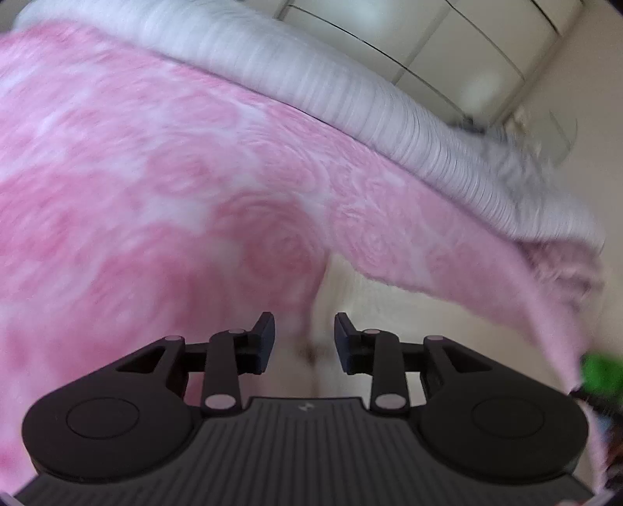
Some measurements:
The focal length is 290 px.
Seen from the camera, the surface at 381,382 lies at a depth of 69 mm.
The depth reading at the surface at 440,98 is 1709 mm.
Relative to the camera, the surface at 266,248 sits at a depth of 222 mm.
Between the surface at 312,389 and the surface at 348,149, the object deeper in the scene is the surface at 348,149.
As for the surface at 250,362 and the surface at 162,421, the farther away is the surface at 250,362.
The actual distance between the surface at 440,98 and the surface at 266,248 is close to 2103 mm.
